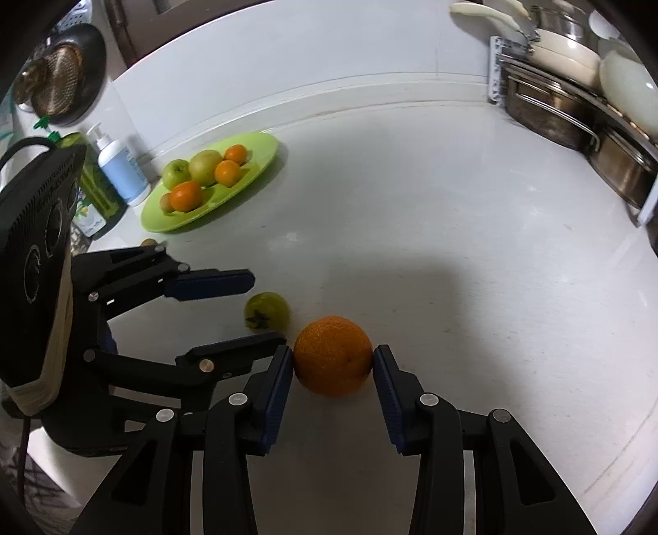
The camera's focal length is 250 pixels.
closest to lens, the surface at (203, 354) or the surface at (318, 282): the surface at (203, 354)
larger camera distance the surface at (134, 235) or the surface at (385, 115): the surface at (385, 115)
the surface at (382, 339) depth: 0.152m
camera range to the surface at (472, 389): 0.122m
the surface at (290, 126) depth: 0.378m
